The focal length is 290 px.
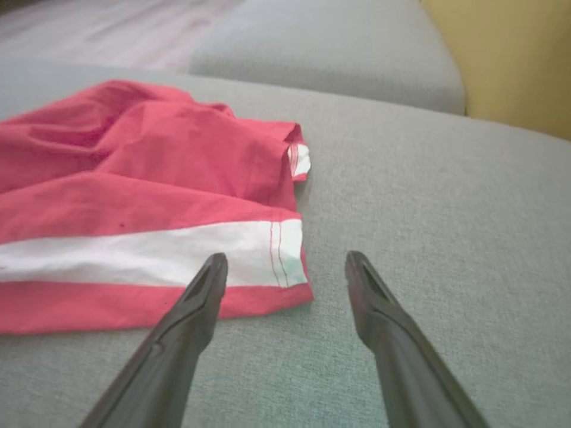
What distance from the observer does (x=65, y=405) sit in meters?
0.135

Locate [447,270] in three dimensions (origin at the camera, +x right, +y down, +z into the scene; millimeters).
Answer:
(111, 39, 199)

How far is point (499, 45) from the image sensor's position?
0.532 meters

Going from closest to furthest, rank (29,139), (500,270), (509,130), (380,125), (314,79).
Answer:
1. (29,139)
2. (500,270)
3. (380,125)
4. (509,130)
5. (314,79)

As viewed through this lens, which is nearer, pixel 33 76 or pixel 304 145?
pixel 304 145

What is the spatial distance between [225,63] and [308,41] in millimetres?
168

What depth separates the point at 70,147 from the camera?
182 mm

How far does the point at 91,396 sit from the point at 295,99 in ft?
1.112

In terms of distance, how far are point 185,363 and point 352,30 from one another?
0.737 m

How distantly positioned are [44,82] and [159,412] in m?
0.445

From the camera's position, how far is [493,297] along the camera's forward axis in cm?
18.8

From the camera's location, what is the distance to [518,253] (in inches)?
8.49

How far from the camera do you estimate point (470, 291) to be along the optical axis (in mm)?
190

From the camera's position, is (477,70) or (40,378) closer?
(40,378)

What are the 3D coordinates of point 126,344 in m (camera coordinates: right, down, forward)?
(-0.087, 0.072, 0.153)

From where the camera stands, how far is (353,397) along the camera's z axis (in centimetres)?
14.6

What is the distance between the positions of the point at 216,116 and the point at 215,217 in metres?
0.068

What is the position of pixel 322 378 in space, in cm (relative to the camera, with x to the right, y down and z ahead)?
(2.0, 8.8, 15.0)

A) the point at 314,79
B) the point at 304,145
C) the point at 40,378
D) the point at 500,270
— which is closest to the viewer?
the point at 40,378

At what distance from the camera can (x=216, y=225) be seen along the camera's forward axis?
17.1 cm

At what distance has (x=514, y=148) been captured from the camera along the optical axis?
0.331 meters

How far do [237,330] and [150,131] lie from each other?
13.1 cm

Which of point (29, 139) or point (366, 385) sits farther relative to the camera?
point (29, 139)
